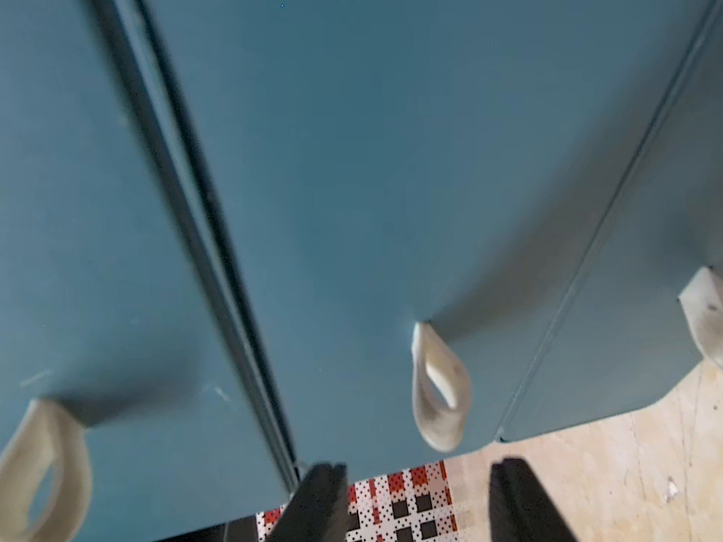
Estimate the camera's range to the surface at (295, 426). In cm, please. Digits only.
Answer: 13.5
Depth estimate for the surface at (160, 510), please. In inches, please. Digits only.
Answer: 6.3
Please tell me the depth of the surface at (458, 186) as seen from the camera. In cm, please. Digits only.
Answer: 7.5
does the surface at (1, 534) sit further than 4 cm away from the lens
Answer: yes
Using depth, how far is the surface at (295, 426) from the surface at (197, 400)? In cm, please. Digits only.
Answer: 2.9
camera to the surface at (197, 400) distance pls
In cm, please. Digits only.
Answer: 11.6
